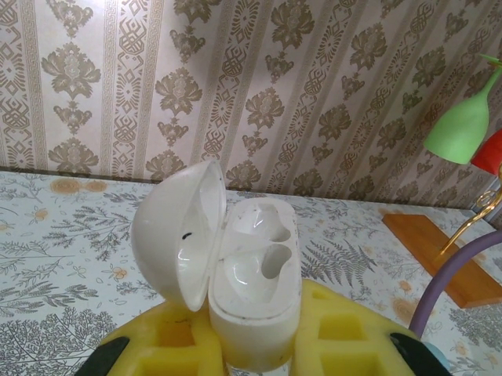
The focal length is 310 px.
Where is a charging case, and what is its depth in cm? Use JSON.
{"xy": [251, 274], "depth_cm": 7.1}
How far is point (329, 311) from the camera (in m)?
0.07
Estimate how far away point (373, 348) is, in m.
0.06
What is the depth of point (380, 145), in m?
0.63
